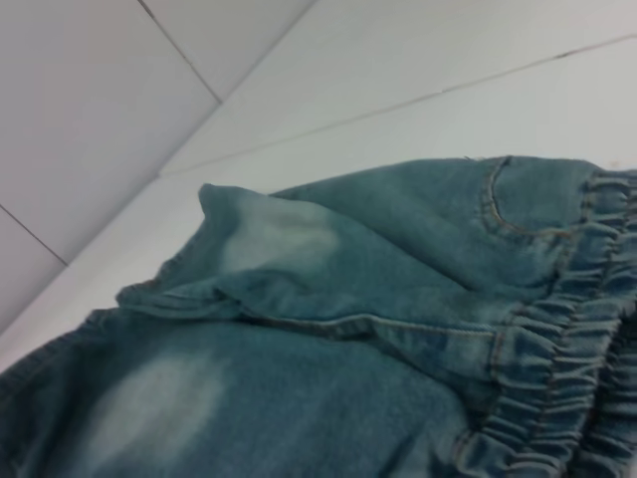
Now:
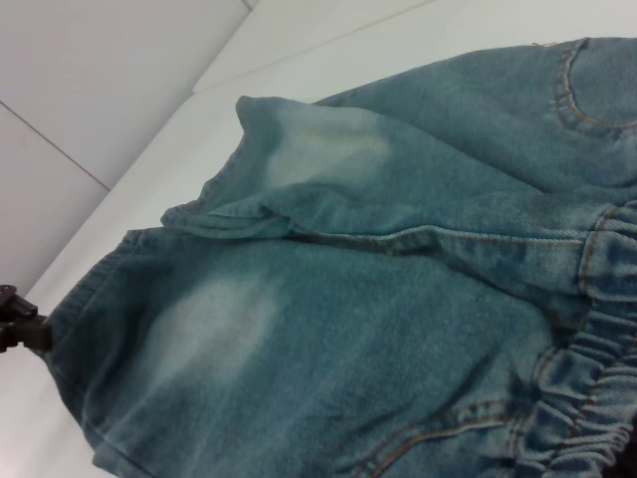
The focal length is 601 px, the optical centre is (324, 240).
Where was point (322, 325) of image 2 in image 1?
[265, 405]
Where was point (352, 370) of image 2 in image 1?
[289, 450]
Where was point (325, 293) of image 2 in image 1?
[270, 374]
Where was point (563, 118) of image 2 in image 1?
[487, 223]
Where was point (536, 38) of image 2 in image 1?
[470, 152]
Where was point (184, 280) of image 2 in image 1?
[134, 358]
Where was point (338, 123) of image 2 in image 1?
[293, 215]
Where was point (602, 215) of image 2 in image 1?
[511, 312]
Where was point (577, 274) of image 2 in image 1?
[489, 363]
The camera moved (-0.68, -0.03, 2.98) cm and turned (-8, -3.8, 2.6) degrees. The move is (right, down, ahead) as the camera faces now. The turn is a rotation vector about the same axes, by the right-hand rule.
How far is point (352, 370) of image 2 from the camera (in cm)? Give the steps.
Match in image 1: (289, 450)
Lens distortion: small
Corrected for the turn = (289, 450) rotated by (8, 3.8, -2.6) degrees = (337, 360)
Parallax in x = 337 - 352 = -15 px
Pixels from centre = 337 - 324 = 13 px
Depth = (focal length · move right - pixels from centre · move ahead) / parallax = (601 · (-0.68) - 13 · 2.98) / (-15) = (-408.68 - 38.74) / (-15) = -447.42 / (-15) = 29.8 cm
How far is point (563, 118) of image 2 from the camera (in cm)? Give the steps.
Match in image 1: (487, 223)
Lens distortion: small
Corrected for the turn = (487, 223) rotated by (8, 3.8, -2.6) degrees = (531, 128)
Parallax in x = 531 - 563 = -32 px
Pixels from centre = 531 - 324 = 207 px
Depth = (focal length · move right - pixels from centre · move ahead) / parallax = (601 · (-0.68) - 207 · 2.98) / (-32) = (-408.68 - 616.86) / (-32) = -1025.54 / (-32) = 32.0 cm
